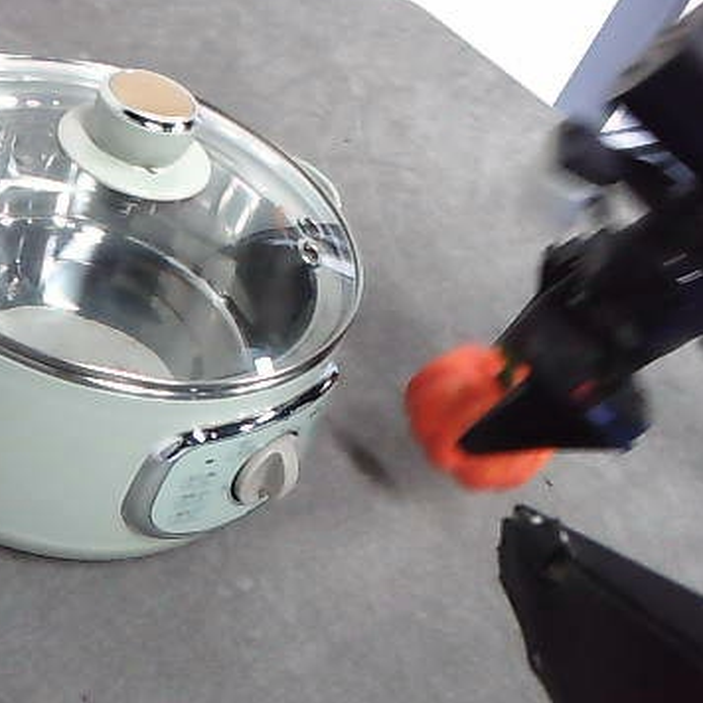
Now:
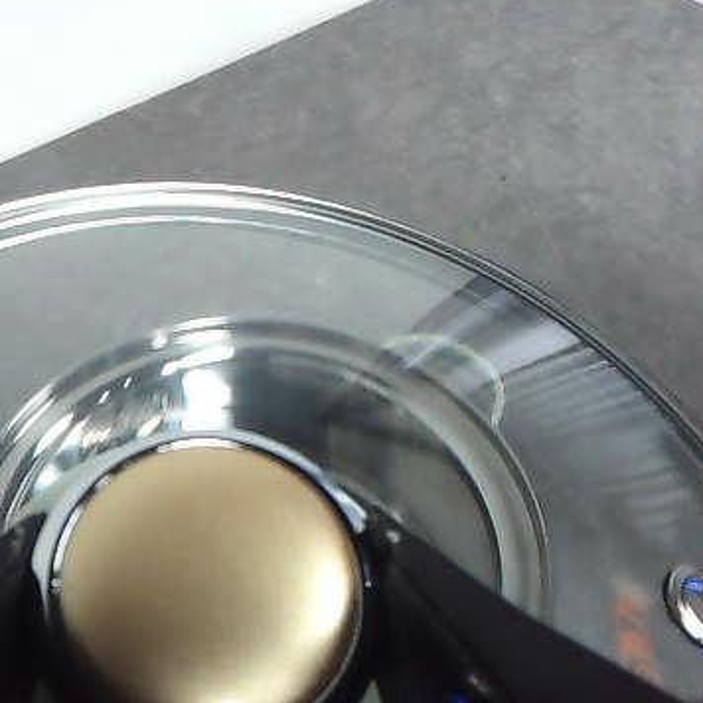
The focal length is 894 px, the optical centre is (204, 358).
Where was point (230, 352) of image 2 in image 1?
out of view
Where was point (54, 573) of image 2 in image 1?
moved
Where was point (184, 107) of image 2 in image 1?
[91, 0]
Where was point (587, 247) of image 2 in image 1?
[400, 205]
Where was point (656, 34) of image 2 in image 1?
[482, 90]
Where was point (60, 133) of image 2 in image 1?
out of view
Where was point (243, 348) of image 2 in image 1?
out of view
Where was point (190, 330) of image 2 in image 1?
out of view
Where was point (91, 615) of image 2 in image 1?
moved
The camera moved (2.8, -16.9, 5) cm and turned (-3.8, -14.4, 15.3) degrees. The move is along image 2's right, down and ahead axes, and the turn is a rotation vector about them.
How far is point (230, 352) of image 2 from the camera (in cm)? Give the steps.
In image 1: out of view, so can't triangulate
Depth ≈ 20.3 cm
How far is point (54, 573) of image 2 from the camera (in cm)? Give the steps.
In image 1: it moved, so can't triangulate
Depth ≈ 10.7 cm
